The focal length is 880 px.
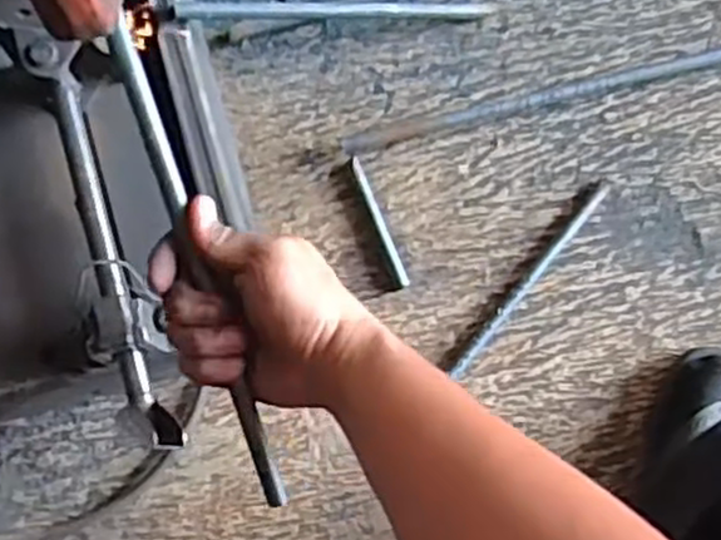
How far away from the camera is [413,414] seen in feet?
1.305

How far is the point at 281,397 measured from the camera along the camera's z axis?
46.8 centimetres

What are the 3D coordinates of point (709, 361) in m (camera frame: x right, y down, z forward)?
(0.277, 0.073, 0.677)

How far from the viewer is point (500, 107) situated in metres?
0.736

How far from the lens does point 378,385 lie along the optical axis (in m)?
0.418

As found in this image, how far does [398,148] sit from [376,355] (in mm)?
324

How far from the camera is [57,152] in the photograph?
626 mm

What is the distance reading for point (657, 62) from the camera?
75.1 cm

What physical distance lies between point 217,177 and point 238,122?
92mm

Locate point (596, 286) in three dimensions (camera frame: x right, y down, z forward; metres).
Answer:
(0.194, 0.015, 0.712)

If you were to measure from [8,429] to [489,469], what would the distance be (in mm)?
442

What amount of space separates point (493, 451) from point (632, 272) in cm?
39.9

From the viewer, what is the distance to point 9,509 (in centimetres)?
65.6

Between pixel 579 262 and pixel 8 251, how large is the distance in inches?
16.89

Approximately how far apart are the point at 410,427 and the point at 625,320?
0.369 metres

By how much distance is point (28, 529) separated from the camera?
651mm

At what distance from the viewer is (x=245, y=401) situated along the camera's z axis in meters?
0.479

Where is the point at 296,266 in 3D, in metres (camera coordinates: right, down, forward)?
(-0.031, 0.000, 0.452)
